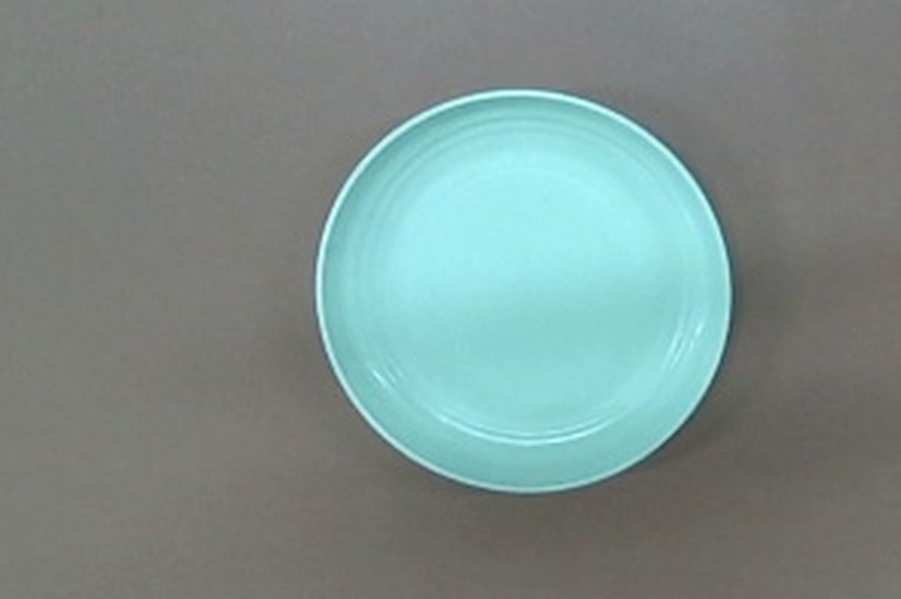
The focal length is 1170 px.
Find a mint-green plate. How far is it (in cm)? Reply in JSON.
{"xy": [522, 257], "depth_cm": 57.4}
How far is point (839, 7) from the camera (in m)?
0.551
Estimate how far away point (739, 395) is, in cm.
59.2
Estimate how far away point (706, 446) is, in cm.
59.8
